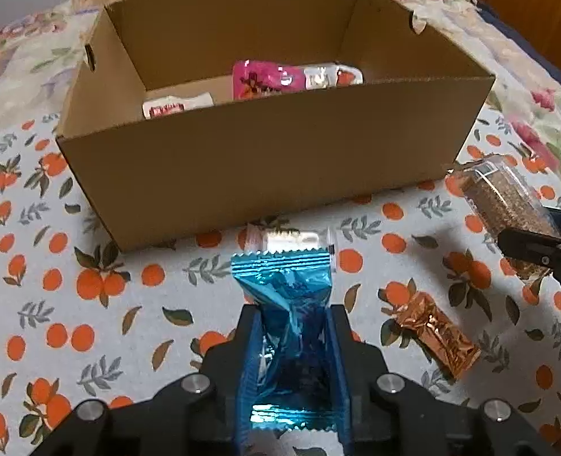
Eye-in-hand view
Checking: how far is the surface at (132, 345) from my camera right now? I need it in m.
~0.222 meters
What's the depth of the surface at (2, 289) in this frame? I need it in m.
~0.235 meters
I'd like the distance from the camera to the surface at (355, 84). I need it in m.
~0.192 meters
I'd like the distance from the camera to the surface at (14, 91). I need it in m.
~0.436 meters
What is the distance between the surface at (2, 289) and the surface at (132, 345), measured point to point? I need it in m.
~0.146 meters
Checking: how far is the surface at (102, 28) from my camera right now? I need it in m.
~0.266 meters
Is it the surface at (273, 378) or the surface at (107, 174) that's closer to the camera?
The surface at (273, 378)
